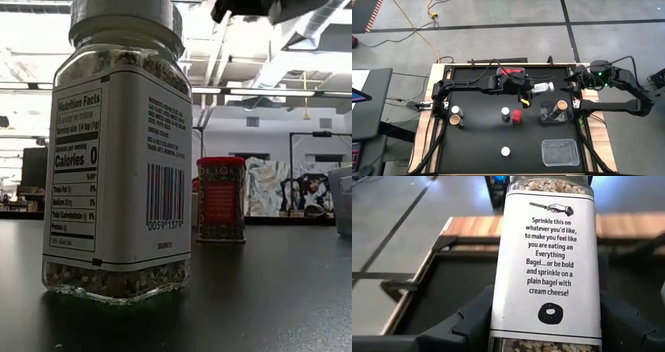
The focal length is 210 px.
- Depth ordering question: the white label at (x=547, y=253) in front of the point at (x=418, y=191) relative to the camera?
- Yes
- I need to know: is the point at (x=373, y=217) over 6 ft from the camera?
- Yes
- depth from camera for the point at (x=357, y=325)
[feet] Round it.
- 5 ft
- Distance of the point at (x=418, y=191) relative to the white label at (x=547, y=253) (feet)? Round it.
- 11 ft
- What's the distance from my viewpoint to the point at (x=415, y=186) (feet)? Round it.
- 10 ft
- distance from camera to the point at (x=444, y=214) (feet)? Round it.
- 8 ft
